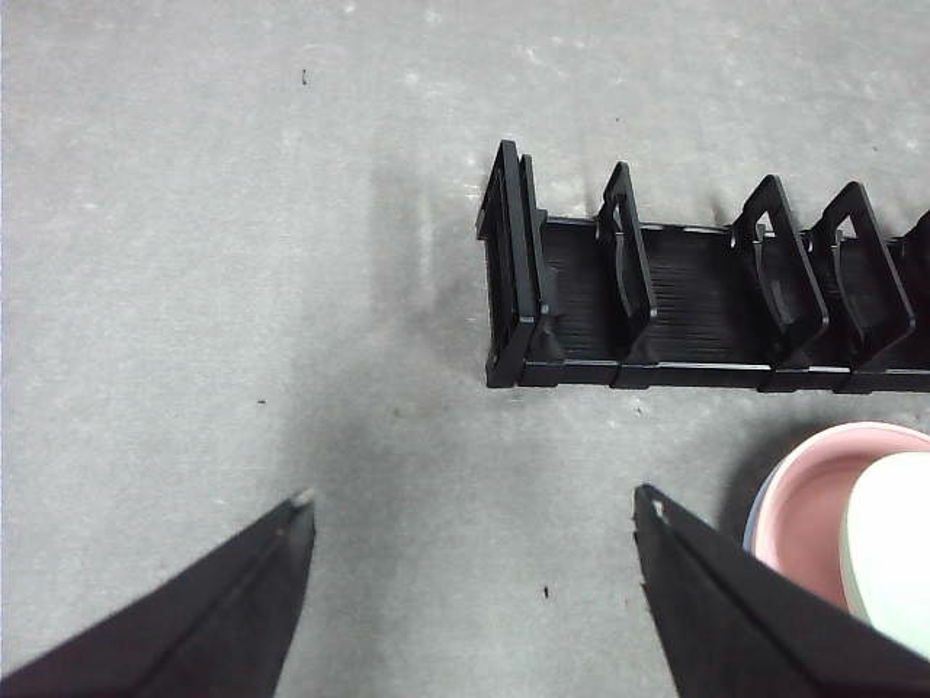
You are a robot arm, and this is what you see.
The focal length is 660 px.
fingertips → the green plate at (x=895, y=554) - 0.297 meters
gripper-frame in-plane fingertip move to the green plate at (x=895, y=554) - right 0.205 meters, then down 0.138 meters
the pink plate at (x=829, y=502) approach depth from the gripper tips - 0.218 meters
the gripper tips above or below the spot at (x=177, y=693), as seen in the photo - above
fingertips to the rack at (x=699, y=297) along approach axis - 0.316 meters
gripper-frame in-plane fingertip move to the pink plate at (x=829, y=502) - right 0.199 meters, then down 0.142 meters
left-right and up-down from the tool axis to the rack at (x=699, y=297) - right 0.147 meters, then down 0.049 meters
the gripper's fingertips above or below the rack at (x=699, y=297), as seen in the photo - below
